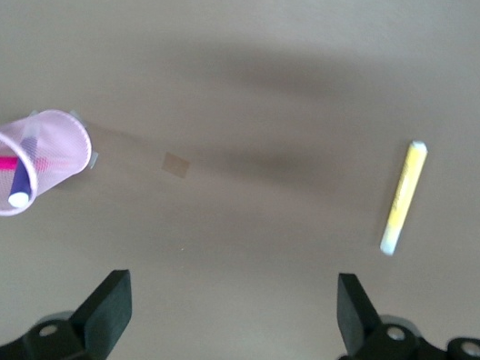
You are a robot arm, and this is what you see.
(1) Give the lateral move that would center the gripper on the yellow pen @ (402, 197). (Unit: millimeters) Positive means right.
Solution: 167
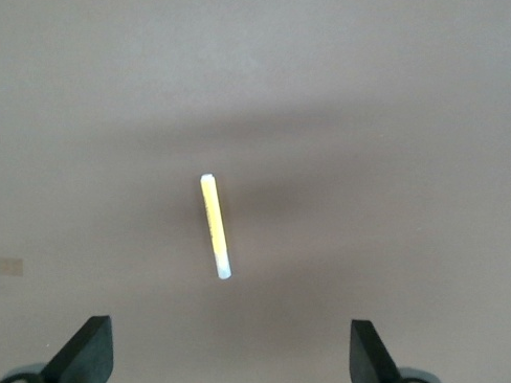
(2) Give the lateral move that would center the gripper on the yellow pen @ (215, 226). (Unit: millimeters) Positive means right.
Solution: -42
